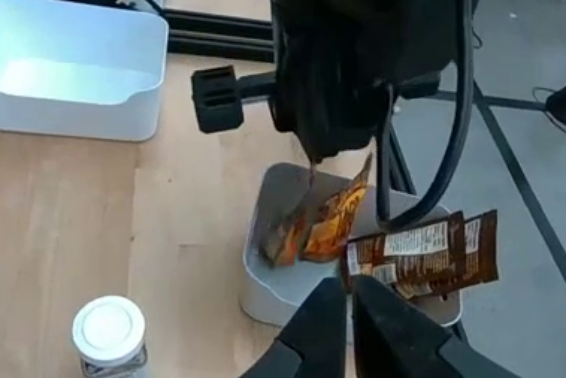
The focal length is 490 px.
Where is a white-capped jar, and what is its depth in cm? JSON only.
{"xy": [109, 318], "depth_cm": 31.4}
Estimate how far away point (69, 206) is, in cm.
47.8
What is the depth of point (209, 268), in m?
0.473
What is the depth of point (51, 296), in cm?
42.0
